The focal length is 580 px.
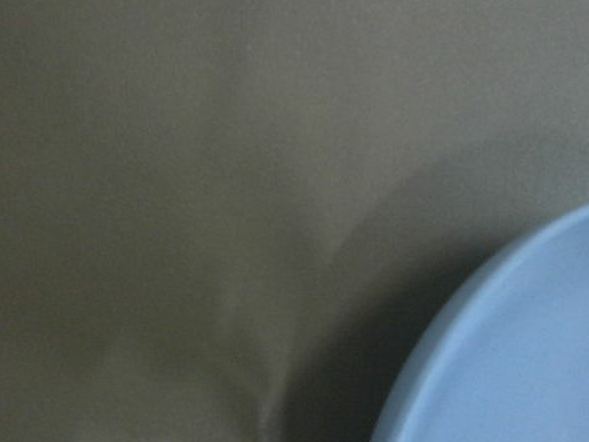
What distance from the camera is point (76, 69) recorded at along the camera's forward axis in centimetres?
15.1

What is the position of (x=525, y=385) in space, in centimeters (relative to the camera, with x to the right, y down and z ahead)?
(8.2, 5.8, 20.4)

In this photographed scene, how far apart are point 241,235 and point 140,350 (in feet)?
0.14

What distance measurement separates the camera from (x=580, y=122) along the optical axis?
0.21 m

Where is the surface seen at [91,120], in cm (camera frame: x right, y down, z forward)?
(-5.3, -2.6, 15.3)

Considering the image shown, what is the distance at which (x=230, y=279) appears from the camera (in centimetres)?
17.1

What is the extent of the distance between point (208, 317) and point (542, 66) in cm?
14.5

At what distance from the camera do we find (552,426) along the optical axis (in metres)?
0.21

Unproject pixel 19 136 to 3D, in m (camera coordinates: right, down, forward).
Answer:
(-0.069, -0.021, 0.148)

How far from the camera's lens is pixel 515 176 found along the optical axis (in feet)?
0.67

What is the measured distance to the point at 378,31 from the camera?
0.588 feet

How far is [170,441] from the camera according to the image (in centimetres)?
16.8

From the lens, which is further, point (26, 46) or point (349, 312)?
point (349, 312)

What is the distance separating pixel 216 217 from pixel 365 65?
6.6cm

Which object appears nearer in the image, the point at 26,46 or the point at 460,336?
the point at 26,46

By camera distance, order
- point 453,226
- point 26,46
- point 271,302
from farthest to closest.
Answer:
point 453,226 → point 271,302 → point 26,46

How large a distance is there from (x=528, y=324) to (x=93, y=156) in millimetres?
151

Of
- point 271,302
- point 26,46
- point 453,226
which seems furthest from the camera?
point 453,226

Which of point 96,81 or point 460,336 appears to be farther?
point 460,336

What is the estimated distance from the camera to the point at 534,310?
200 millimetres

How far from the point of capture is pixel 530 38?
0.20 meters

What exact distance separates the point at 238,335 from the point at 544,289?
0.350 ft

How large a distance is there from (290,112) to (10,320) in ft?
0.31
